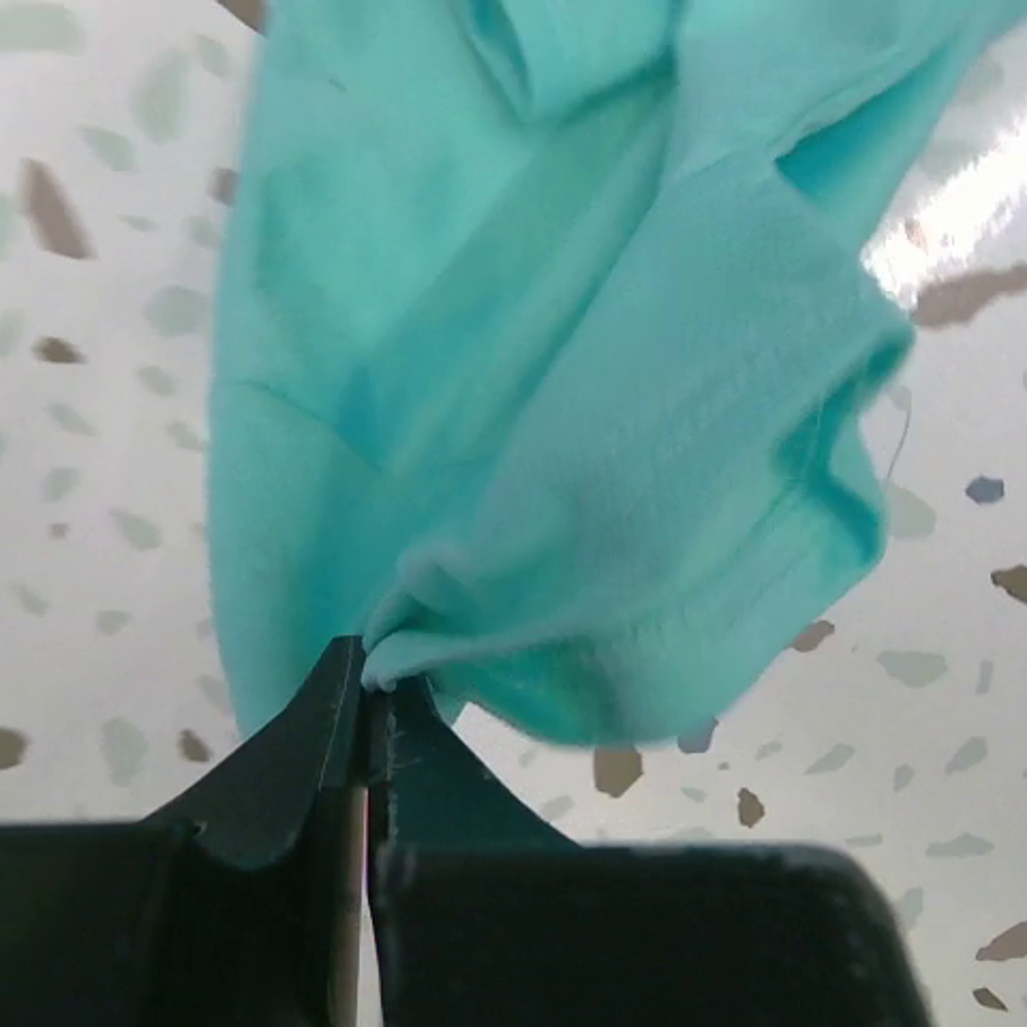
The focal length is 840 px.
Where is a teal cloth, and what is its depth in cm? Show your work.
Location: (557, 332)
Edge pixels: (217, 372), (893, 372)
Span in the image = 893 - 217 = 676 px
Real span ≈ 17.6 cm
Depth = focal length * real span / span in the image = 840 * 17.6 / 676 = 21.9 cm
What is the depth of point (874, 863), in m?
0.253
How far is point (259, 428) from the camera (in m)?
0.224
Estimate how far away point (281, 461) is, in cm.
22.4
